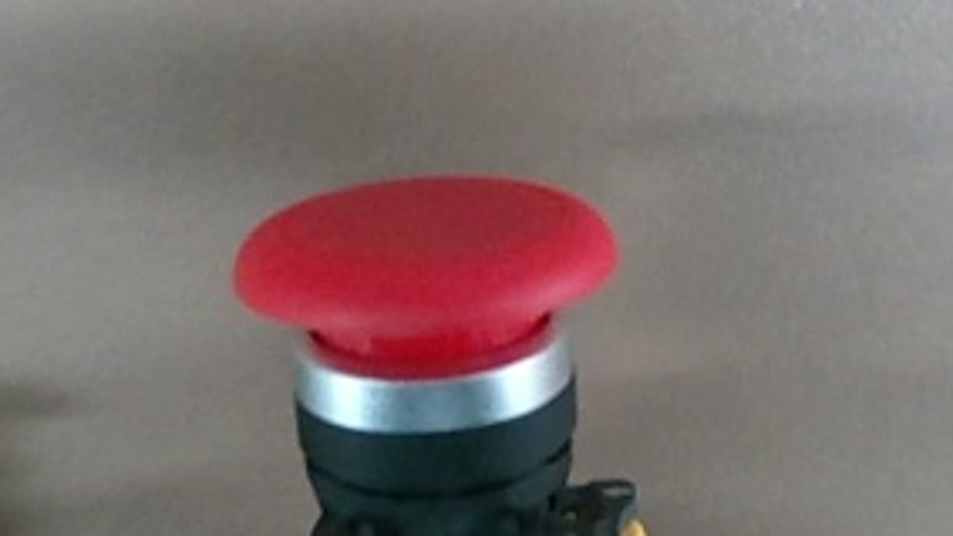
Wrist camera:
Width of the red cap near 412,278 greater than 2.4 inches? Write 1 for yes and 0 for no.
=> 0
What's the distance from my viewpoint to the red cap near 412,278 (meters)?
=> Roughly 0.13 meters
